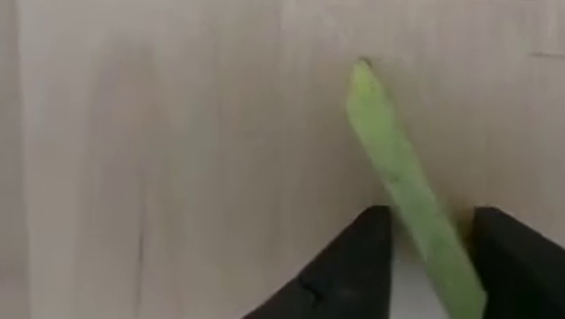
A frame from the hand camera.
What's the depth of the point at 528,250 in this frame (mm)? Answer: 77 mm
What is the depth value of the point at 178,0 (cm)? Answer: 10.5 cm
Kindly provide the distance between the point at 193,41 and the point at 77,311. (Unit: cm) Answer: 5.5 cm
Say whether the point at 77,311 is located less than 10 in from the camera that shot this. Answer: yep
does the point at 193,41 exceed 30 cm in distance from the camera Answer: nope
